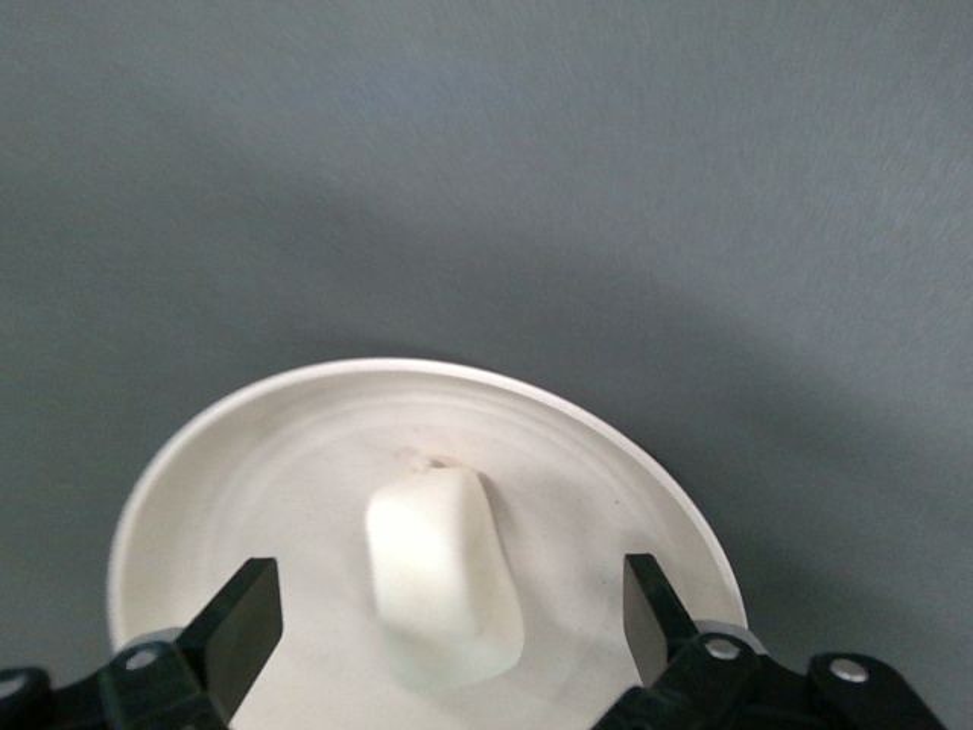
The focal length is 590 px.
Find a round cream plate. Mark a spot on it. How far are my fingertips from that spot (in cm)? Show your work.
Where the fingertips would meet: at (454, 594), depth ≈ 16.4 cm
Round cream plate: at (271, 475), depth ≈ 19.1 cm
Forward = object depth - fingertip depth = 19.1 - 16.4 = 2.7 cm
Right of the fingertips ≈ -6.1 cm
Down from the fingertips ≈ -2.8 cm
Straight-line distance = √(forward² + right² + down²) = √(2.7² + (-6.1)² + (-2.8)²) = 7.2 cm
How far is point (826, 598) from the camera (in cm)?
18.6
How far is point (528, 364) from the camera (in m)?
0.178
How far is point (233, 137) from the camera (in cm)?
17.1
